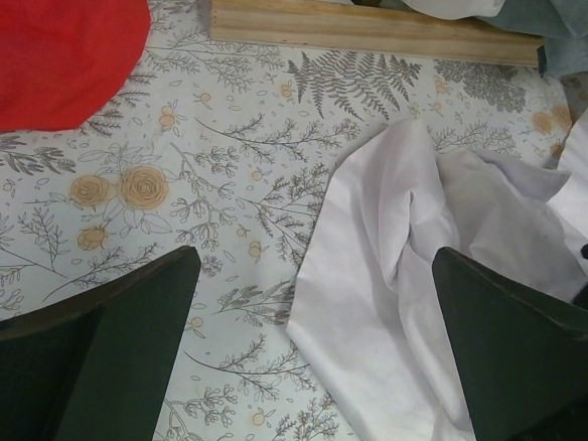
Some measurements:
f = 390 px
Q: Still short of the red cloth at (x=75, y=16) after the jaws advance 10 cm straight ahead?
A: yes
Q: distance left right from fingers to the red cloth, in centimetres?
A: left 20.2
